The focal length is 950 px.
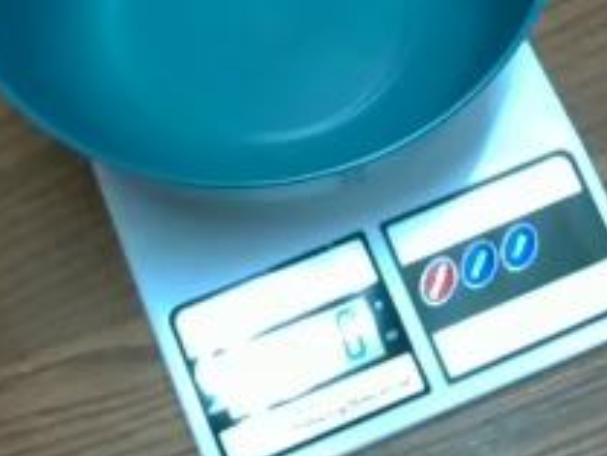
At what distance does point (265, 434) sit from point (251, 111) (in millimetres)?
101

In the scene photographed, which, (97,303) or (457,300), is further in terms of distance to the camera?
(97,303)

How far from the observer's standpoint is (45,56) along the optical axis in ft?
0.921

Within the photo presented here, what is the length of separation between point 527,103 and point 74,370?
0.575 feet

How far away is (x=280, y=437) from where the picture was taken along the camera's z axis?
29.2 centimetres

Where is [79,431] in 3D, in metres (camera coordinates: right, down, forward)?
(-0.073, 0.067, 0.313)

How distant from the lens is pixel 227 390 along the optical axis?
295mm

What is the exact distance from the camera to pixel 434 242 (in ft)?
0.992

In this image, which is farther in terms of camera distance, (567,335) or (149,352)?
(149,352)

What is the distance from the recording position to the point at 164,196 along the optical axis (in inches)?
12.19

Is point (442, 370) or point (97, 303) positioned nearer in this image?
point (442, 370)

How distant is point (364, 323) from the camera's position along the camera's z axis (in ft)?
0.978

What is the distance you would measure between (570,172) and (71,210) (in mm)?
172

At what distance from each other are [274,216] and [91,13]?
0.087 metres

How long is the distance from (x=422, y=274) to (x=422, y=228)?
15mm

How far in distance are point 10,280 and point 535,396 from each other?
18.2 cm

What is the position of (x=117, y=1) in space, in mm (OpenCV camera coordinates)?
(-60, -73, 307)

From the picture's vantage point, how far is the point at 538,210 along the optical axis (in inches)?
11.95

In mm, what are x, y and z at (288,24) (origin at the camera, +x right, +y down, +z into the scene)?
(-4, -66, 307)

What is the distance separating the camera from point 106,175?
314mm

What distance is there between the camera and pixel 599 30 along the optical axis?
0.343 metres
